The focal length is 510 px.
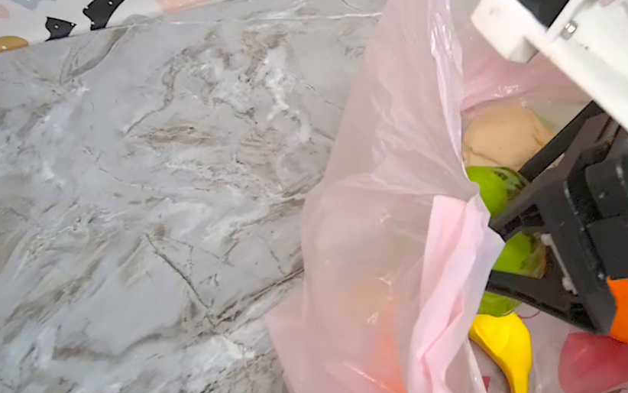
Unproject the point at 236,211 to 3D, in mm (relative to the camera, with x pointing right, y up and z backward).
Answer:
(-57, -13, -469)

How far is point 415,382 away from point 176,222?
0.384 metres

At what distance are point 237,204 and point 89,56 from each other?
0.264m

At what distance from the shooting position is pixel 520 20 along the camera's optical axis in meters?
0.197

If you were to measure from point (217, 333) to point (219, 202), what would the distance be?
0.116 metres

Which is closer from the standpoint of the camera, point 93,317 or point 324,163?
point 93,317

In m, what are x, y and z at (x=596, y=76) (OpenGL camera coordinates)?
(0.112, 0.045, -0.185)

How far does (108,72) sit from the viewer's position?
60.8 cm

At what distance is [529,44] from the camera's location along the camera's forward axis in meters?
0.201

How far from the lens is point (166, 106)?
56.3 cm

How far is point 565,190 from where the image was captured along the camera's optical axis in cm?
17.8

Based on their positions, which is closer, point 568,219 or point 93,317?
point 568,219

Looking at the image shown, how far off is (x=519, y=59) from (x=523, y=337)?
179mm

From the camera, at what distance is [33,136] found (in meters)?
0.563

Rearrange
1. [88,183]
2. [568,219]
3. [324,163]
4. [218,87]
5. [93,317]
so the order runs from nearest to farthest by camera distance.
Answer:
[568,219] → [93,317] → [324,163] → [88,183] → [218,87]

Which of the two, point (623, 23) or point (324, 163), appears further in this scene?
point (324, 163)

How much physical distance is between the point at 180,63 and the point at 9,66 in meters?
0.165

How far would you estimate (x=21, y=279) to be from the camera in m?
0.465

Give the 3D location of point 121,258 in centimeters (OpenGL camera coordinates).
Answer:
(-13.9, -4.6, -46.0)

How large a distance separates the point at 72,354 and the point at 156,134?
19.9 centimetres

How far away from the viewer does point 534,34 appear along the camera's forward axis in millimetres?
194

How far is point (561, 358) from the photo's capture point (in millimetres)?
318

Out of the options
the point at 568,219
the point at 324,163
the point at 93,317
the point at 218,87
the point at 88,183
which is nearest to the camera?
the point at 568,219
